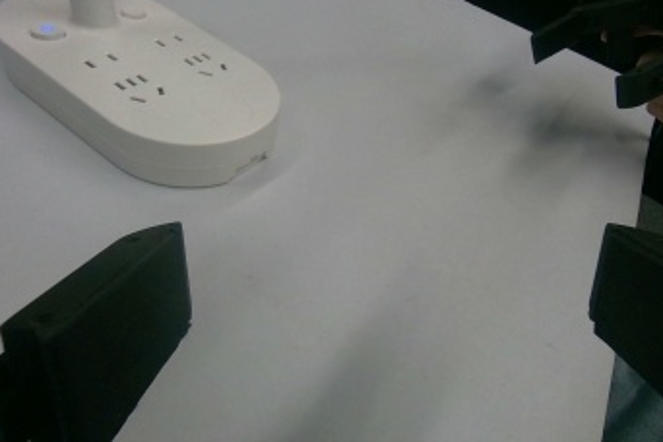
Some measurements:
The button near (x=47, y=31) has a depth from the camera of 22.6 centimeters.
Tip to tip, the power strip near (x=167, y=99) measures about 17.3 centimeters.
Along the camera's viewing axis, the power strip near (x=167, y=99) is 21.7 centimeters out.
